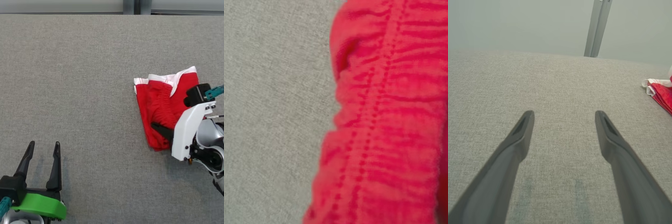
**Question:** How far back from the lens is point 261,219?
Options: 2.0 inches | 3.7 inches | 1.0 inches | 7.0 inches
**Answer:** 7.0 inches

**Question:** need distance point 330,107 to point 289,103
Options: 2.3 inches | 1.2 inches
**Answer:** 1.2 inches

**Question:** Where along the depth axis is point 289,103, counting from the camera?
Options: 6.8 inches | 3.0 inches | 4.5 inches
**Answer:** 6.8 inches

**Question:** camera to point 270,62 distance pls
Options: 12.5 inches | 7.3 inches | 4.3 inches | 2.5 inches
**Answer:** 7.3 inches

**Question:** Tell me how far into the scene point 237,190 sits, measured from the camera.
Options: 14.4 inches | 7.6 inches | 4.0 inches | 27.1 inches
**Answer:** 7.6 inches

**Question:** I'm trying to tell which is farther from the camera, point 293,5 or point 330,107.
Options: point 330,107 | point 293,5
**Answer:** point 293,5

